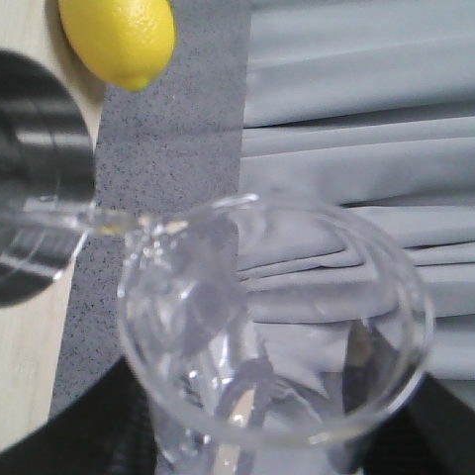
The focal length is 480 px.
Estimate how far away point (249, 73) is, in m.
0.701
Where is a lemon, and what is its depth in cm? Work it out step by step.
Pixel: (125, 39)
Opposite edges: (71, 45), (173, 45)
Span in pixels = 173 − 71 = 102 px
Physical span ≈ 6.0 cm
Distance = focal length × physical span ÷ span in pixels = 480 × 6.0 ÷ 102 = 28.2 cm
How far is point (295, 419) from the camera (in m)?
0.087
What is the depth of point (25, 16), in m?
0.279
